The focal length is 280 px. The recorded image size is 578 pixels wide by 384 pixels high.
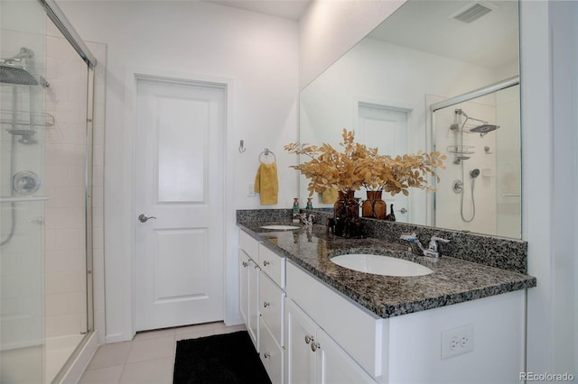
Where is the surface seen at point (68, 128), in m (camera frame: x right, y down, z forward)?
(-1.48, -0.43, 1.86)

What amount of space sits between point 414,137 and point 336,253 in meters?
0.68

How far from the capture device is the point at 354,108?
175 centimetres

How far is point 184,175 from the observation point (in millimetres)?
2238

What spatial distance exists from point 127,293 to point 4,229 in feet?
3.47

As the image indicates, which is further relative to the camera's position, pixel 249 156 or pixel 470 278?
pixel 249 156

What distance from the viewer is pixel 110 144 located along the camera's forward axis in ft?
6.59

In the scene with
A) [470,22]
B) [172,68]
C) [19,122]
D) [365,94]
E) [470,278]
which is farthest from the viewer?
[172,68]

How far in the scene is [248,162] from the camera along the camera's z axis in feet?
7.65

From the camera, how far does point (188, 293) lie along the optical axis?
88.3 inches

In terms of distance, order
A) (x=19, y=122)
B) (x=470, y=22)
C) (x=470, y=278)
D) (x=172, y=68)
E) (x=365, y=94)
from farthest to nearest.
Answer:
1. (x=172, y=68)
2. (x=365, y=94)
3. (x=19, y=122)
4. (x=470, y=22)
5. (x=470, y=278)

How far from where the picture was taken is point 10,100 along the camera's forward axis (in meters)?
1.22

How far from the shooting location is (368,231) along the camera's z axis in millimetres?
1558

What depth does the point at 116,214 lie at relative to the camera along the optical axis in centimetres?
202

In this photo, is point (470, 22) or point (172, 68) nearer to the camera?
point (470, 22)

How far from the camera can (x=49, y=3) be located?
1392mm

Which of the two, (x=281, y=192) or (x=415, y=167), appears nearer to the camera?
(x=415, y=167)

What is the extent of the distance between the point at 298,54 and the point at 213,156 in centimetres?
121

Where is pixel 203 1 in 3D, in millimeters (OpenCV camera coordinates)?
(-685, -1533, 2221)

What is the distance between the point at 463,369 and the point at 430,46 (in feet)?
4.13

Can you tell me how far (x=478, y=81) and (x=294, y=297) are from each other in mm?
1083

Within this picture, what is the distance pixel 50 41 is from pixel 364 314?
231 cm

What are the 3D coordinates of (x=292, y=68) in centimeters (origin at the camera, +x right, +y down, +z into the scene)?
(3, -112, 249)
